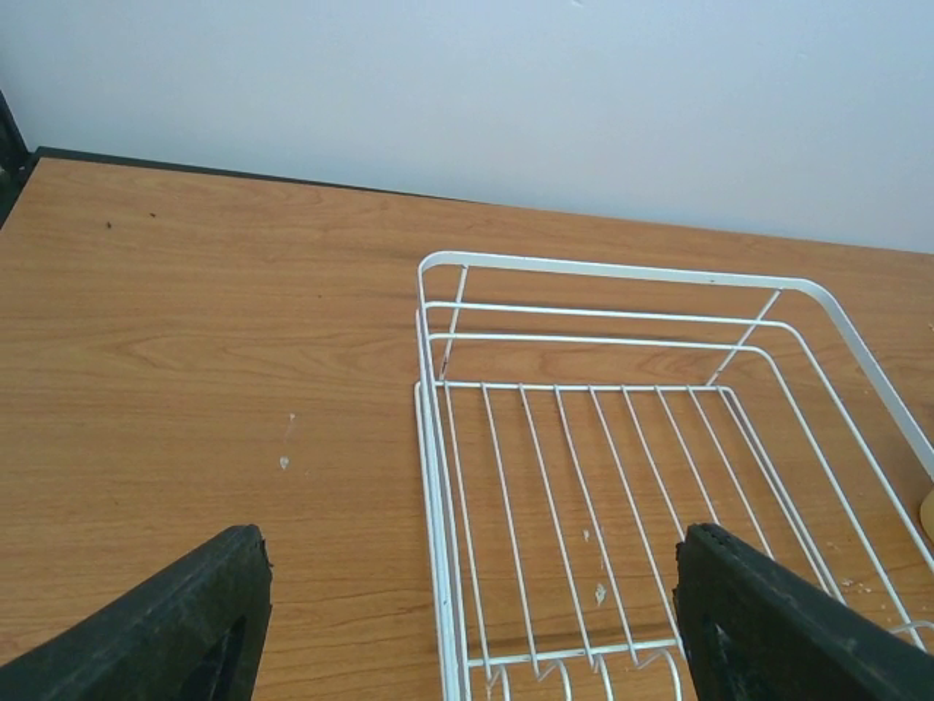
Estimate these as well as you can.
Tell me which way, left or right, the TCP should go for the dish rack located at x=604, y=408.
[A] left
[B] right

B

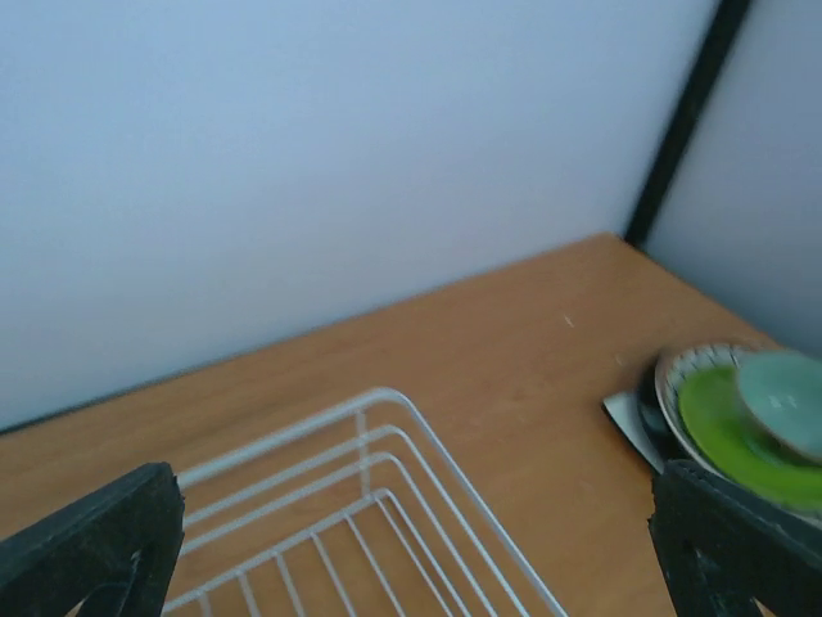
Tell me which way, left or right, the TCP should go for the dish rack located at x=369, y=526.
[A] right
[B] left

B

